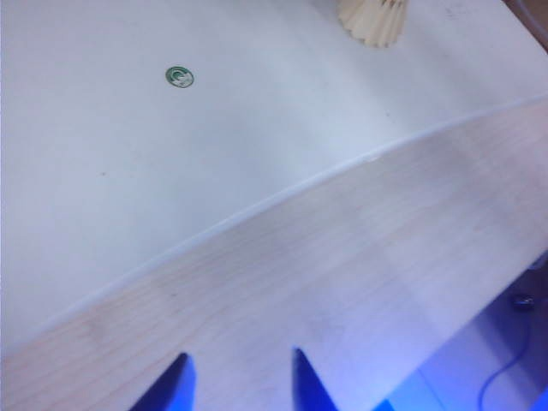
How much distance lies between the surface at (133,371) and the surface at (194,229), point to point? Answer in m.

roughly 0.10 metres

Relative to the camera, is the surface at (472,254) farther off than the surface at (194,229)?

yep

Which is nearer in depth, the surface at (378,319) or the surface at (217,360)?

the surface at (217,360)

